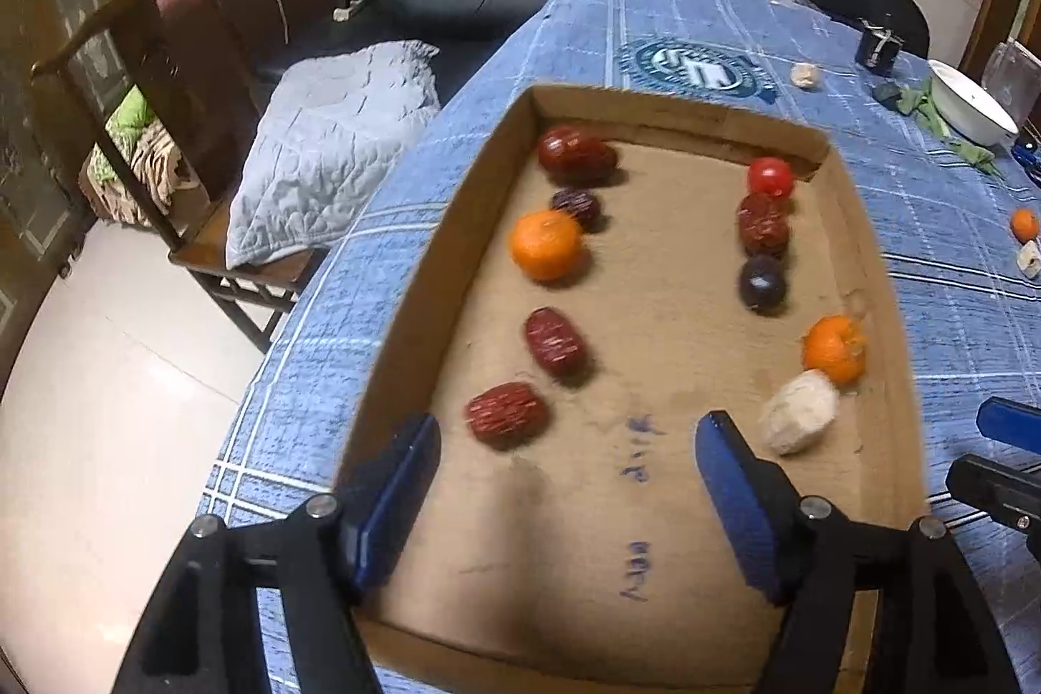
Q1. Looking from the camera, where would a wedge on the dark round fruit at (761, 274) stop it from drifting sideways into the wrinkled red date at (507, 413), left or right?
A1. left

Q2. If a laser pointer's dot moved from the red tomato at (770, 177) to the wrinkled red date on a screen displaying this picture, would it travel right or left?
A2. left

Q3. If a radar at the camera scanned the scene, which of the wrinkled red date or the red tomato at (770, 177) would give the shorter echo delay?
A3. the wrinkled red date

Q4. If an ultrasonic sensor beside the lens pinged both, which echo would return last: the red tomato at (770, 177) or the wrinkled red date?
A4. the red tomato

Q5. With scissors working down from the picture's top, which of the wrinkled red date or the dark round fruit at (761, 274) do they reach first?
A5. the dark round fruit

